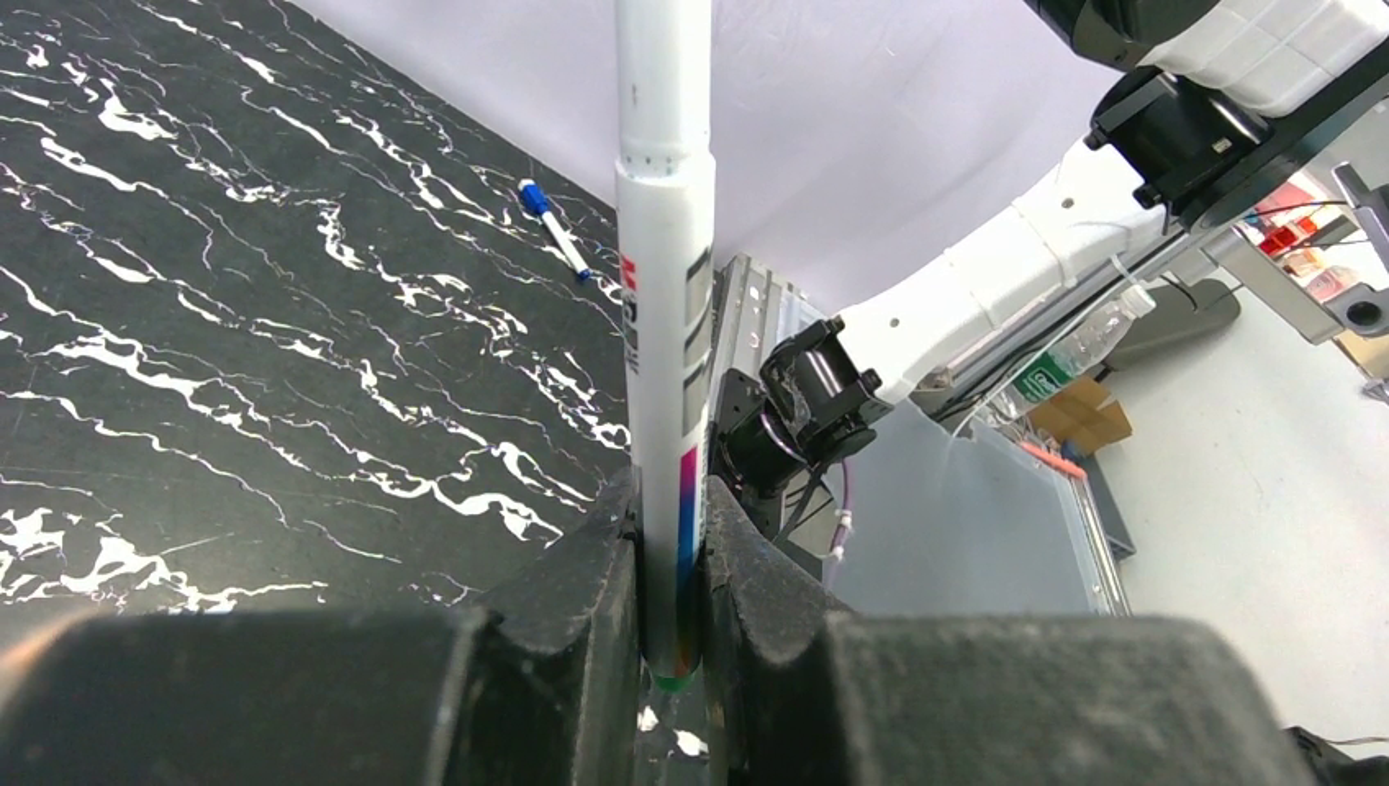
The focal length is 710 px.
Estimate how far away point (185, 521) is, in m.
0.34
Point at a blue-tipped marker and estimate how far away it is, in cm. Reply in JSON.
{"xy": [533, 197], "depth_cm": 62.4}
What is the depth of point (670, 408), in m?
0.09
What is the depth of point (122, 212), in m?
0.41
